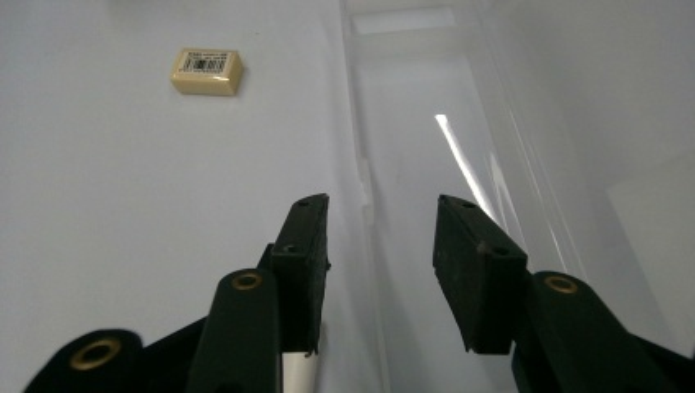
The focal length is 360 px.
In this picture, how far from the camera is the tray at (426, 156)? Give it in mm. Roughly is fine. 169
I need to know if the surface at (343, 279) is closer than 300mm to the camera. yes
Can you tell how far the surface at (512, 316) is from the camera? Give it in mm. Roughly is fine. 68
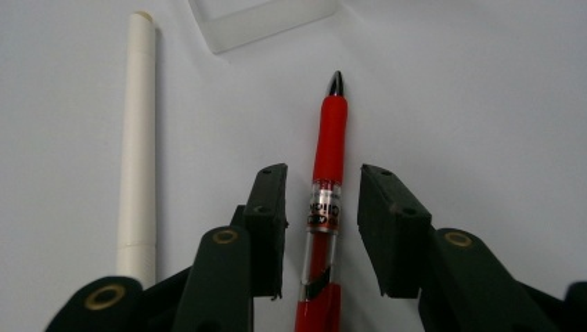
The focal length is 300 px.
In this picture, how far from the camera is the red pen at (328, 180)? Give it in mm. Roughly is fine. 111
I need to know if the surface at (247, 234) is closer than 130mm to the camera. yes
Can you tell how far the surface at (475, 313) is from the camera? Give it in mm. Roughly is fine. 47
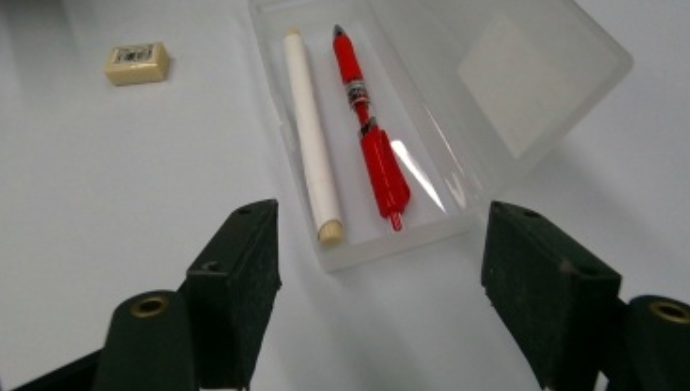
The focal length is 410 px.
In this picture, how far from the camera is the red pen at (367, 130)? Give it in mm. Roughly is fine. 205
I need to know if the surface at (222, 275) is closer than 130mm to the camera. yes
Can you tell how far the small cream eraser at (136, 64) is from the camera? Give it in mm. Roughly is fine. 239
